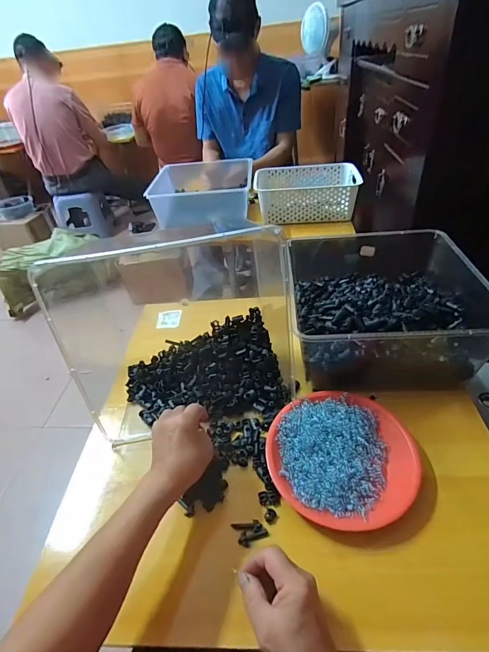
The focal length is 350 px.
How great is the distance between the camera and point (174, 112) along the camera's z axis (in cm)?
200.9

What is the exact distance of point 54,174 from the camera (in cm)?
222.3

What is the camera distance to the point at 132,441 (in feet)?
1.83

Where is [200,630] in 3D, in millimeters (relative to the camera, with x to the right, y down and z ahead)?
(-50, 342, 396)

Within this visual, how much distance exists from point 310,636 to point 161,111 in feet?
7.51

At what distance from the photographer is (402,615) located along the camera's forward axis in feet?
1.22

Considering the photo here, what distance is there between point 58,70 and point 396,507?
2823 mm

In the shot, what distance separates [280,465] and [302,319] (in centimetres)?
25.4

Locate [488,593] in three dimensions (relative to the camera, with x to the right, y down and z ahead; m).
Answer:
(0.264, 0.289, 0.381)

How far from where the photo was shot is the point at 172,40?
194.5cm

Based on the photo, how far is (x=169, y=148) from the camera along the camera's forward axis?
2130mm

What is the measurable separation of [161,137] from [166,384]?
1946mm

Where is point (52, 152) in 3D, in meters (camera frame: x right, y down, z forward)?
(-1.162, -1.046, 2.126)

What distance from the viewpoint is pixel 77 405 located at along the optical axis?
1.37 meters

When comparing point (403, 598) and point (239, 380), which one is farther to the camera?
point (239, 380)

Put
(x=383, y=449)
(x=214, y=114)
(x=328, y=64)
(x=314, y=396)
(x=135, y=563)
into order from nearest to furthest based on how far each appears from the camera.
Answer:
(x=135, y=563), (x=383, y=449), (x=314, y=396), (x=214, y=114), (x=328, y=64)

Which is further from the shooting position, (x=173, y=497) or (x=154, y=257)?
(x=154, y=257)

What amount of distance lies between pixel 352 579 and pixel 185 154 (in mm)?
2288

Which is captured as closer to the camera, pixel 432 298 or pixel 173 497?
pixel 173 497

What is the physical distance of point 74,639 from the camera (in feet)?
0.91

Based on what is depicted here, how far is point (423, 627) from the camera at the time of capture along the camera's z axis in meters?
0.36

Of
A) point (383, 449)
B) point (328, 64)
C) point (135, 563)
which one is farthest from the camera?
point (328, 64)

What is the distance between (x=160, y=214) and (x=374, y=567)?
1002 millimetres
